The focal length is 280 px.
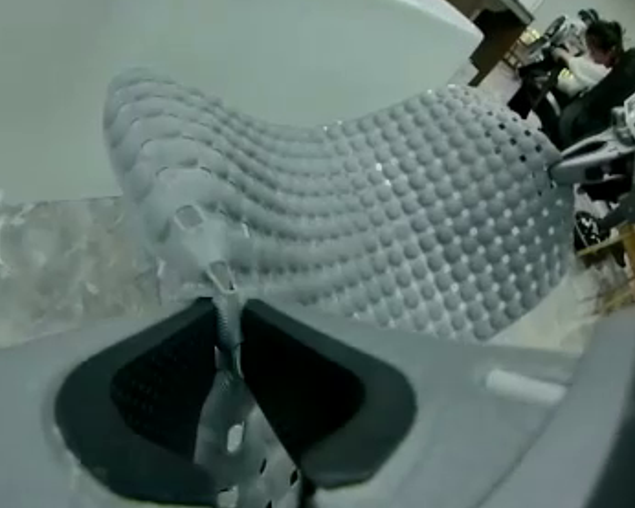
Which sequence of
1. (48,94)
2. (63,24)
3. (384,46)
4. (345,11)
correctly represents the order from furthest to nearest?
(384,46) → (345,11) → (48,94) → (63,24)

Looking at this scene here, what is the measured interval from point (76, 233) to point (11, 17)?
503 millimetres

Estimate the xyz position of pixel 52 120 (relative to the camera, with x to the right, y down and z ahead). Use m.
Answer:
(-0.439, -0.200, 0.284)

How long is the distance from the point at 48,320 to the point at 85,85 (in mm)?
505

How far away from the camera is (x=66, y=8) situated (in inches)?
5.79

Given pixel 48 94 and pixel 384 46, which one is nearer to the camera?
pixel 48 94

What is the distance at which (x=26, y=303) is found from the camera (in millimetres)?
410

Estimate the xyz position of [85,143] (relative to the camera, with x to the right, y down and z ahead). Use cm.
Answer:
(-43.2, -18.6, 37.0)

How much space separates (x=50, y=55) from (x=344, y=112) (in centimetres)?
61.2

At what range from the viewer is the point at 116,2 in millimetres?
178

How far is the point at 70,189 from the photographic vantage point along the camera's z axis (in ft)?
1.545

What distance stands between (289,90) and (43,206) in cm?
65.9

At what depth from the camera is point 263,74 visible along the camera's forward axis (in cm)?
40.7

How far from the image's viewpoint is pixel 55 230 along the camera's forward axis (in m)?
0.470

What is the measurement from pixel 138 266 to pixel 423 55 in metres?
0.816

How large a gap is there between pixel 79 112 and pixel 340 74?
0.506 metres

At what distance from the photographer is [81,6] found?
0.156 meters

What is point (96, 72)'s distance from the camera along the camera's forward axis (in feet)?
0.826

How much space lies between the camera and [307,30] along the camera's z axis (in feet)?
1.168

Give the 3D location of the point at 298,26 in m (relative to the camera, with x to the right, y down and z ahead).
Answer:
(-0.007, -0.348, 0.341)

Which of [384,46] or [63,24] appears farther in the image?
[384,46]

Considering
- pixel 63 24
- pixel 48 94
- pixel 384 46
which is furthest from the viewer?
pixel 384 46

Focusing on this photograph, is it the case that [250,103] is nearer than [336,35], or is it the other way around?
[336,35]
